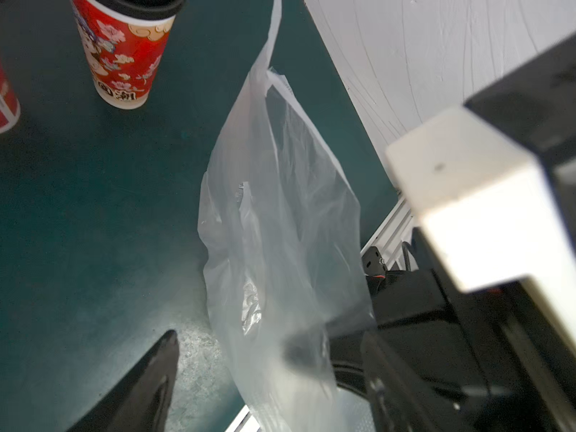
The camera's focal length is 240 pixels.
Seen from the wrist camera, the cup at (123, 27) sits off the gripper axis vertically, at 12.0 cm up.
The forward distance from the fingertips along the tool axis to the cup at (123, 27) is 15.1 cm.
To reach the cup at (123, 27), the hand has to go left.
